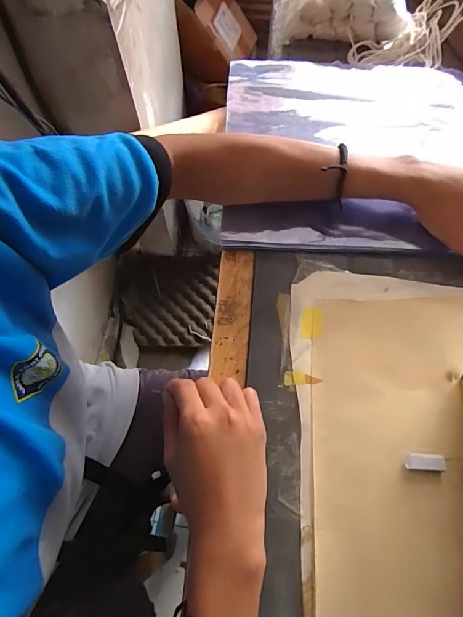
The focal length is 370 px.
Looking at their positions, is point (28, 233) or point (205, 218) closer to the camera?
point (28, 233)

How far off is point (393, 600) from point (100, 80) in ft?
2.89

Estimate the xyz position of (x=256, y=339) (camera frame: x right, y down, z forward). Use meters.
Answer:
(0.024, 0.030, 0.354)

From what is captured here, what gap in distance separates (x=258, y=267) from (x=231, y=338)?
0.08 metres

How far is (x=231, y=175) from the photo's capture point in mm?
370

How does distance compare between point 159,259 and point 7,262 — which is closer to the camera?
point 7,262

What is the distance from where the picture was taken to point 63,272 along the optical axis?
34.7 cm

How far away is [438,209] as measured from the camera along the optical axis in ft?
1.17

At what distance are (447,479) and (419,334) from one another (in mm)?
124

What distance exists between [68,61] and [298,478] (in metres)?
0.80

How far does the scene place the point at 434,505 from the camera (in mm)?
297

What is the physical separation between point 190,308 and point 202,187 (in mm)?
884

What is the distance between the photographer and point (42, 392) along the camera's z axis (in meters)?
0.36

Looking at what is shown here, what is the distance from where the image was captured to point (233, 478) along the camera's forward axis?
0.870 feet

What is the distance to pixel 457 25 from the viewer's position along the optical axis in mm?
493

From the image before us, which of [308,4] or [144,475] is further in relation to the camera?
[144,475]

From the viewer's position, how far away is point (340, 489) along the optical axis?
0.30 m

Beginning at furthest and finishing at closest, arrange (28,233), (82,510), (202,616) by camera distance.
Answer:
(82,510) > (28,233) > (202,616)

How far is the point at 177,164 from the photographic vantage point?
0.36m

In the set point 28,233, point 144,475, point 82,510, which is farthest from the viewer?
point 144,475

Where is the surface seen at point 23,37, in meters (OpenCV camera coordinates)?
(-0.377, -0.491, 0.668)

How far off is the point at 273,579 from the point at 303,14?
0.65 m

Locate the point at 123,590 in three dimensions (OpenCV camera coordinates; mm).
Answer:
(-156, 408, 533)
